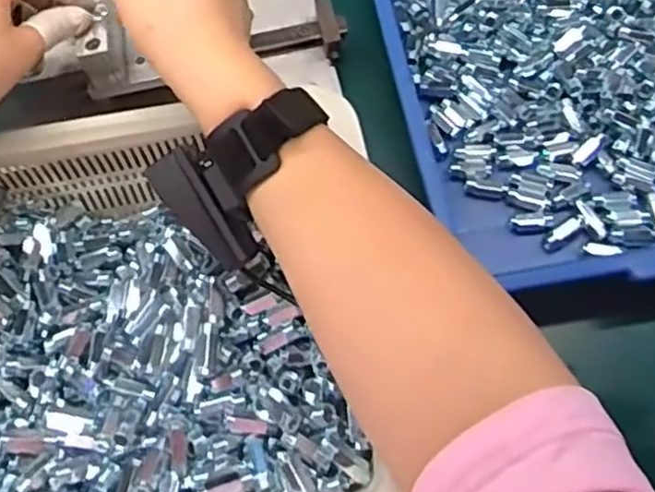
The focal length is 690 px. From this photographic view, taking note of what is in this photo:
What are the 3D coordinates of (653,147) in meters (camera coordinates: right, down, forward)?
(0.216, -0.068, 0.460)

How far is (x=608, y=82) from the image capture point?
0.467 m

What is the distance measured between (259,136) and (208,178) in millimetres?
46

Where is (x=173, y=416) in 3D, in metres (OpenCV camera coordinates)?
(-0.081, 0.085, 0.383)

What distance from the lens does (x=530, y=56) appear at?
49.5 centimetres

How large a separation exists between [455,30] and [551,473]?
31.7 cm

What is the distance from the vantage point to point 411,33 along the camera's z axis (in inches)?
19.59

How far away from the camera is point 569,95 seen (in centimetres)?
46.9

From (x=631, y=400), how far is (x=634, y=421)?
0.013m

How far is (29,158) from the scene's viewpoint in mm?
415

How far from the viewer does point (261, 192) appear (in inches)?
12.96

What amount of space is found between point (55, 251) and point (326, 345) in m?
0.209

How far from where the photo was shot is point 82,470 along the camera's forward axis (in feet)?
1.253

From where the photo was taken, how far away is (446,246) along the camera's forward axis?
32.1cm

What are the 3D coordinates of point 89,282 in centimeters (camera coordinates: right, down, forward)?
(-14.9, 2.0, 44.3)

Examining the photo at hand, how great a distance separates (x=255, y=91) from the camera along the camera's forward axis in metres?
0.324

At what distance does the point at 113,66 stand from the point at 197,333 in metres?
0.183
